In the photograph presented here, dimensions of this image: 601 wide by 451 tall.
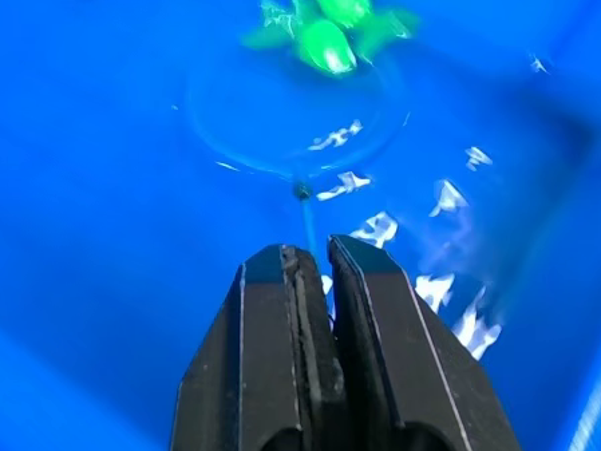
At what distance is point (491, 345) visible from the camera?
157 mm

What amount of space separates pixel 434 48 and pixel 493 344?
0.104m

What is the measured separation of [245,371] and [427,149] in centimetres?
13.5

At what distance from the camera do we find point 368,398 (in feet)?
0.207

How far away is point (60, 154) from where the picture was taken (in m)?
0.183

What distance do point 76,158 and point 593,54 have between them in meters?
0.177

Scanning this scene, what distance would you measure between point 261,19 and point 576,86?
113 mm

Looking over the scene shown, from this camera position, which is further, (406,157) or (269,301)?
(406,157)

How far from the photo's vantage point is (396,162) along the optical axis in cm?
17.8

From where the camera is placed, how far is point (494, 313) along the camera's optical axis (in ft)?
0.528

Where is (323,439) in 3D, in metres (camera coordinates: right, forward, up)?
(0.003, 0.063, -0.025)

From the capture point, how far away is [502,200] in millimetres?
175

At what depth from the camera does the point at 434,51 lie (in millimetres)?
189

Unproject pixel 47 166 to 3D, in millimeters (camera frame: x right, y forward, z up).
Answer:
(-90, 182, 21)

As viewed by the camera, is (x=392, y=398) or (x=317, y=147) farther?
(x=317, y=147)

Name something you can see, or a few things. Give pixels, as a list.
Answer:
- small round light-blue hoop net [292,117]

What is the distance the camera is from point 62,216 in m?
0.175
